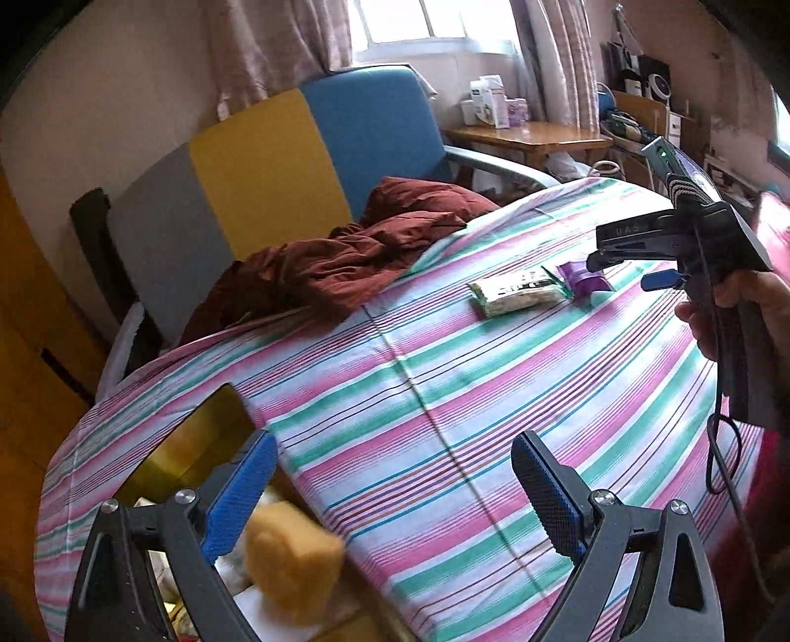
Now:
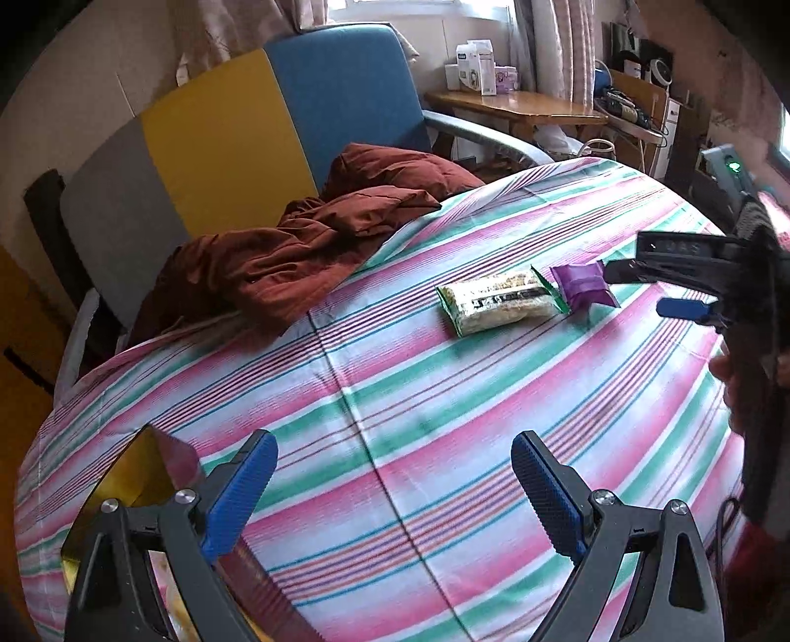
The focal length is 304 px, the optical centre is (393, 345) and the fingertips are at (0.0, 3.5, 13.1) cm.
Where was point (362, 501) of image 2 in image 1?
[415, 437]
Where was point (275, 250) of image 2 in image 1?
[337, 256]
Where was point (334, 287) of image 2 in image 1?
[386, 285]
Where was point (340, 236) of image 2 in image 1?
[387, 249]
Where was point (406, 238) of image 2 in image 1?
[440, 250]
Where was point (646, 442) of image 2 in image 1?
[644, 393]
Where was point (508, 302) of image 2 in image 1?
[523, 289]
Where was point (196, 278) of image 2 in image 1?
[269, 276]
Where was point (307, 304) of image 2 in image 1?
[365, 297]
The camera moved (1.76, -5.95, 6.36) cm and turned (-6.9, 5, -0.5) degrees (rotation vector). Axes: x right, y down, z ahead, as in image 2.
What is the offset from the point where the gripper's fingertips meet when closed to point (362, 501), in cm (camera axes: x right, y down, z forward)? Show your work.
Same point in image 1: (415, 437)
Lens distortion: too large to triangulate
Depth ≈ 18.5 cm
Right of the camera ≈ -2.1 cm
Down from the camera ≈ 10.4 cm
Offset = (right, down, depth) - fingertips = (-2.1, 10.4, 18.5) - (0.0, 3.5, 13.1) = (-2.1, 6.9, 5.4) cm
Would the fingertips close on that exact spot? no
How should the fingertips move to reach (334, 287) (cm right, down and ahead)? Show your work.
Same point in image 1: (386, 285)
Lens distortion: small
Without the rotation = (386, 285) rotated by (6.9, -5, 0.5) degrees = (359, 245)
Disparity in y = 245 - 287 = -42 px
Pixels from centre = 245 - 345 = -100 px
Depth = (focal length × move down - pixels from centre × move ahead) / disparity = (304 × (-5.95) - (-100) × 6.36) / (-42) = (-1808.8 - (-636)) / (-42) = -1172.8 / (-42) = 27.9 cm
Right of the camera ≈ -5.6 cm
Down from the camera ≈ -5.5 cm
Offset = (right, down, depth) - fingertips = (-5.6, -5.5, 27.9) - (0.0, 3.5, 13.1) = (-5.6, -9.0, 14.8) cm
Would the fingertips close on that exact spot? no
